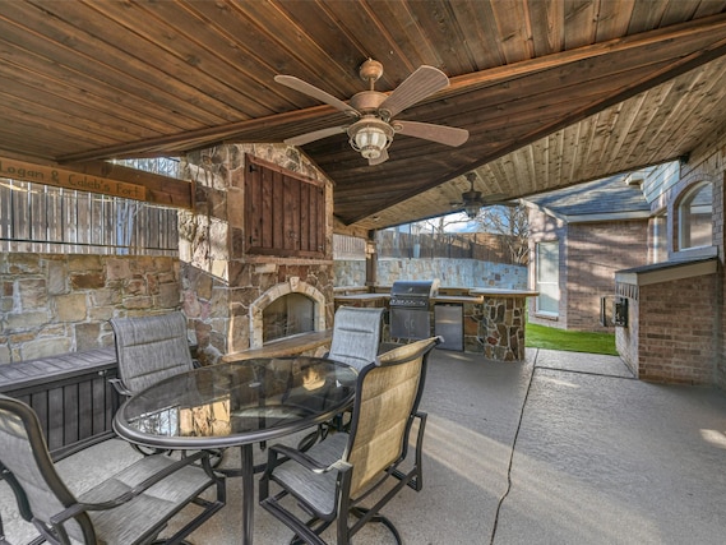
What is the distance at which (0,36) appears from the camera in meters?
1.76

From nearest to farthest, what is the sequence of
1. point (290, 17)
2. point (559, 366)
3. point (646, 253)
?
point (290, 17), point (559, 366), point (646, 253)

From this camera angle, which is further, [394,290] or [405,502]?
[394,290]

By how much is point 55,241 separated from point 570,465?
462cm

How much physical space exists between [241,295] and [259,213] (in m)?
0.88

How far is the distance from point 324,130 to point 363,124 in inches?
16.8

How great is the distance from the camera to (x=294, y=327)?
14.7 ft

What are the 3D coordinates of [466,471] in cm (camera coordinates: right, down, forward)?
(76, 146, 249)

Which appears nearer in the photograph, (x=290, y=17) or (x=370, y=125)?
(x=290, y=17)

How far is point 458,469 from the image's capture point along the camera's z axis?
8.27 ft

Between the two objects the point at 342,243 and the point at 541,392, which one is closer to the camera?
the point at 541,392

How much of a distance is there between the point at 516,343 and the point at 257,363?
13.8 feet

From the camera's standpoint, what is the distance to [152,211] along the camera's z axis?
372 cm

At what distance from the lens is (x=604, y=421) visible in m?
3.24

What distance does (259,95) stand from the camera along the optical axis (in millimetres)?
2558

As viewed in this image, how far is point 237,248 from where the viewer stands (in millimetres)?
3508

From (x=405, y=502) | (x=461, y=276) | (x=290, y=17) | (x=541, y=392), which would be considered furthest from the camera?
(x=461, y=276)

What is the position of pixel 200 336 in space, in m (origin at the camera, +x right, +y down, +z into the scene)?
(-1.70, 0.67, 3.68)

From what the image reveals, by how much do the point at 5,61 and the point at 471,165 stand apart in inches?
176

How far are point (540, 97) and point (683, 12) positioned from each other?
1086 mm

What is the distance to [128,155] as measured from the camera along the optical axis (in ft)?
11.0

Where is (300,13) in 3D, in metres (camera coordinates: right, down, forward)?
(-0.32, -1.35, 1.81)

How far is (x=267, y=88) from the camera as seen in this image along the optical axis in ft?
8.12
